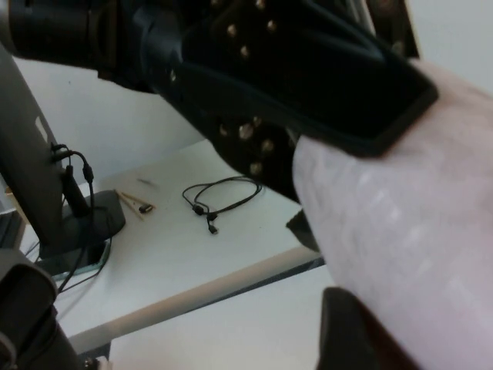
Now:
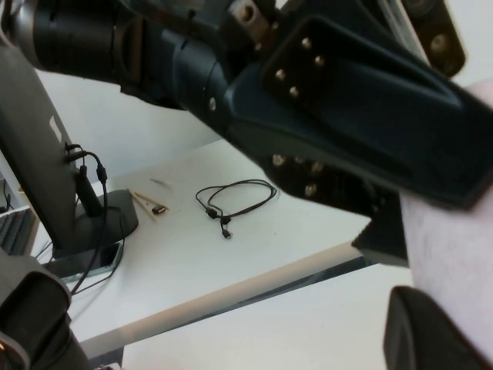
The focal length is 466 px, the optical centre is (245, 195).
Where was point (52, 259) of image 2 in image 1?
[39, 259]
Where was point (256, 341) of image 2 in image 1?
[241, 330]
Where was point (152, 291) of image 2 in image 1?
[139, 287]
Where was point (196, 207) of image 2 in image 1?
[183, 205]
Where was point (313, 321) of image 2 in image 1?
[296, 310]
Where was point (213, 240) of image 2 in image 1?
[200, 237]
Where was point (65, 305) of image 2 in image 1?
[51, 298]
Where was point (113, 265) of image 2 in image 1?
[100, 263]
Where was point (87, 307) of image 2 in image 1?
[74, 305]
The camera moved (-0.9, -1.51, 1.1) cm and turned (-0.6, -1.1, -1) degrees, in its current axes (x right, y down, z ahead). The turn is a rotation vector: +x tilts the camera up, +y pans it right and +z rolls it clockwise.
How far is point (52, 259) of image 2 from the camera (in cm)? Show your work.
Match in image 1: (39, 259)
Lens distortion: small
With the camera's turn undone = (39, 259) rotated by (0.6, 1.1, 1) degrees = (49, 250)
Parallax in y = 250 − 259 = -9 px, too small to triangulate
Depth ≈ 84.3 cm
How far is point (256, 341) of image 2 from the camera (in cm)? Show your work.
Match in image 1: (241, 330)
Lens distortion: small
With the camera's turn undone = (241, 330) rotated by (0.6, 1.1, 1) degrees = (248, 325)
Parallax in y = 325 − 341 = -16 px
Pixels from centre = 325 − 195 = 130 px
Depth = (focal length × move down − pixels from centre × move ahead) ÷ parallax = (466 × (-1.51) − 130 × 1.1) ÷ (-16) = (-703.66 − 143) ÷ (-16) = -846.66 ÷ (-16) = 52.9 cm
